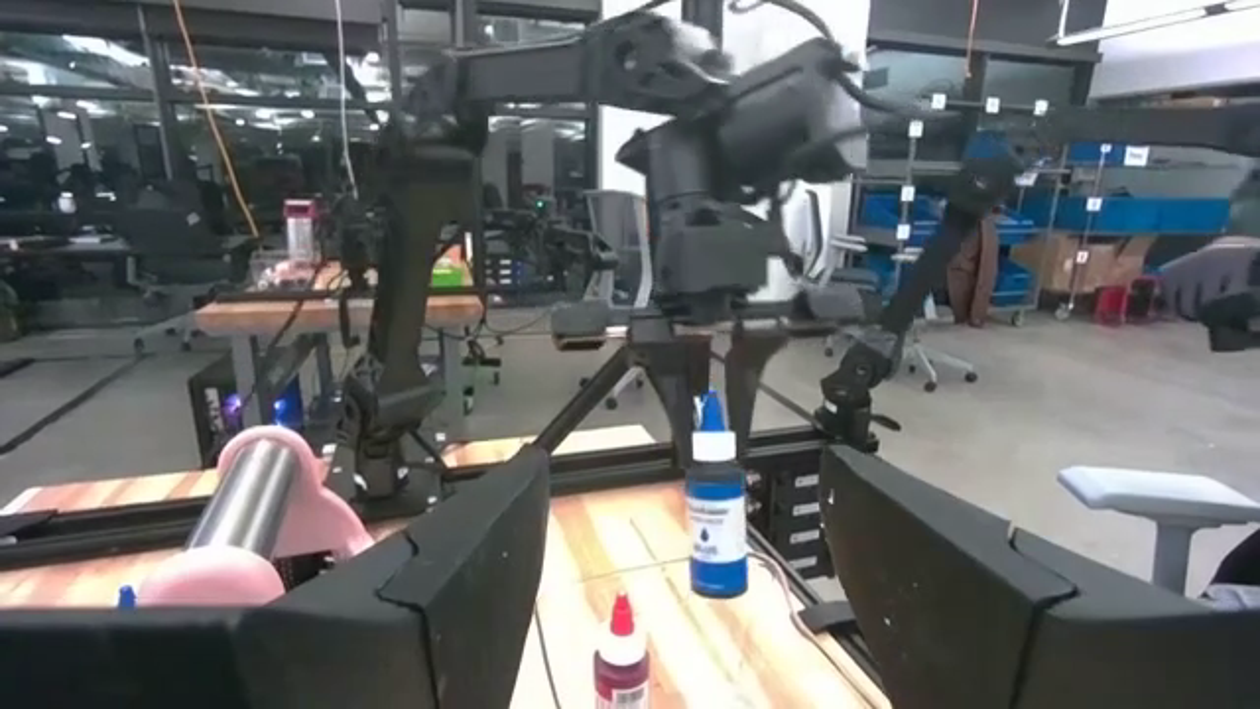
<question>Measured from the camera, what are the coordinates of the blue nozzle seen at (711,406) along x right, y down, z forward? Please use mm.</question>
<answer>(46, 27, 377)</answer>
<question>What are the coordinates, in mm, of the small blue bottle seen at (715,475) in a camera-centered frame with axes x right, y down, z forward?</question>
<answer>(47, 67, 372)</answer>
